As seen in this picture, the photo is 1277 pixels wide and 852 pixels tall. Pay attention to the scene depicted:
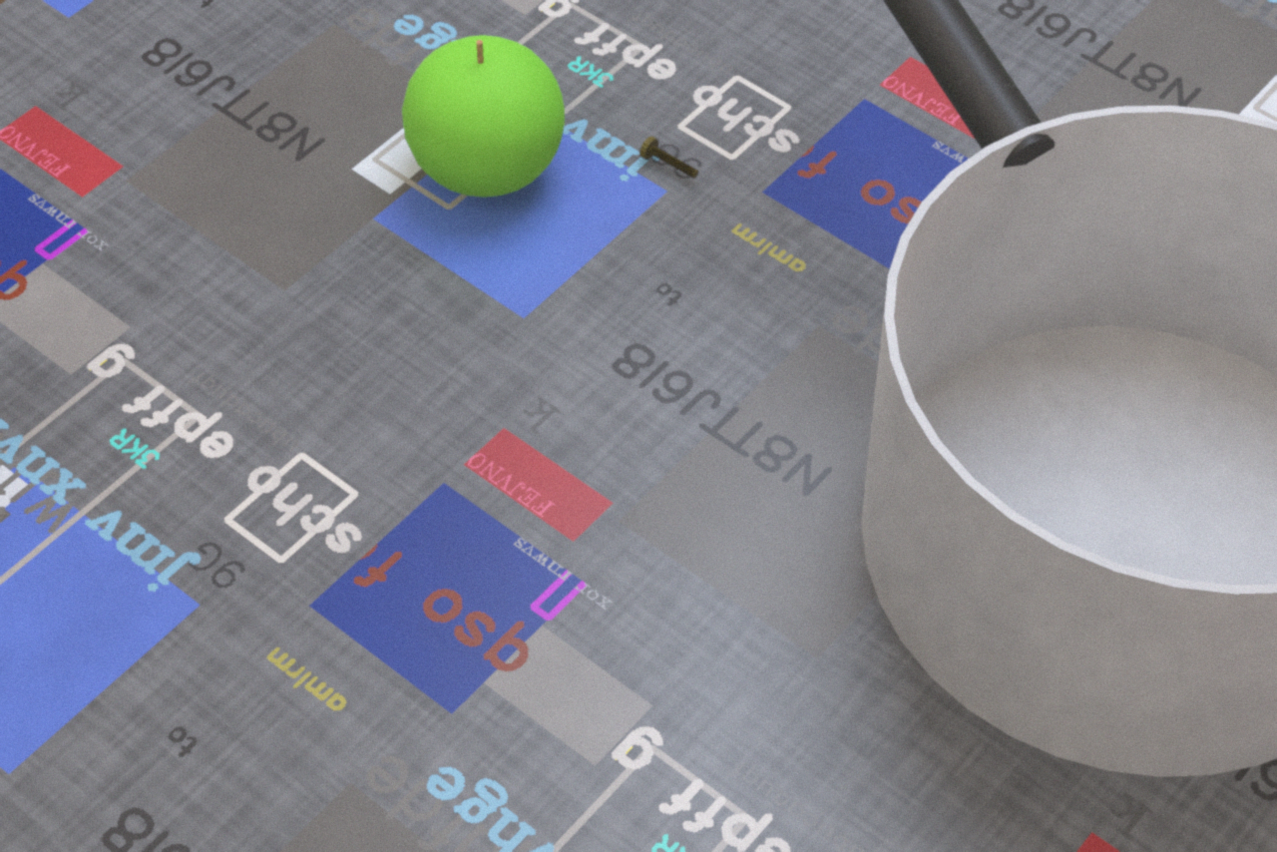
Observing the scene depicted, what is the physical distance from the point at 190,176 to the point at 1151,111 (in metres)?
0.379

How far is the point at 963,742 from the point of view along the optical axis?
2.552ft

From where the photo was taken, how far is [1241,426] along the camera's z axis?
855 millimetres

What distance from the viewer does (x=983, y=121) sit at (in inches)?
31.41

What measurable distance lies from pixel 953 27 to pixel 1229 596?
0.778 ft

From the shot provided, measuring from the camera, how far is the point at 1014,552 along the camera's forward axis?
70.3 centimetres

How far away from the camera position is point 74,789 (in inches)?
30.03

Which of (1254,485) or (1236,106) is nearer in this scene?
(1254,485)

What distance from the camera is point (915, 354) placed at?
2.734ft

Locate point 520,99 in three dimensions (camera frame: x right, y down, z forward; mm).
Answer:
(-45, -124, 884)

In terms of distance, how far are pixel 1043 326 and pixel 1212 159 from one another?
3.92 inches

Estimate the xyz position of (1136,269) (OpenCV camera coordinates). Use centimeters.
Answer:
(18.4, -5.8, 85.9)

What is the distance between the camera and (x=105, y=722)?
77.8 centimetres

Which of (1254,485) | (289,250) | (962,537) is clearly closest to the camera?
(962,537)

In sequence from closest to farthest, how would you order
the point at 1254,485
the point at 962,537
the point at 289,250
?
1. the point at 962,537
2. the point at 1254,485
3. the point at 289,250

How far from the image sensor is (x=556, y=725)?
780 mm

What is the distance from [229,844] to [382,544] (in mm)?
125

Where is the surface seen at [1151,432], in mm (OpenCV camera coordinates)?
(188, 2, 853)

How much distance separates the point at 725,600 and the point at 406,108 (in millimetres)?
236

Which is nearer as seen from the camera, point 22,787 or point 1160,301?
point 22,787

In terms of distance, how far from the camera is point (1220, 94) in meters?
0.965

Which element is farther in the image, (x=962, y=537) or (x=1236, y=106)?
(x=1236, y=106)

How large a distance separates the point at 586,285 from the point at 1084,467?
0.663 feet
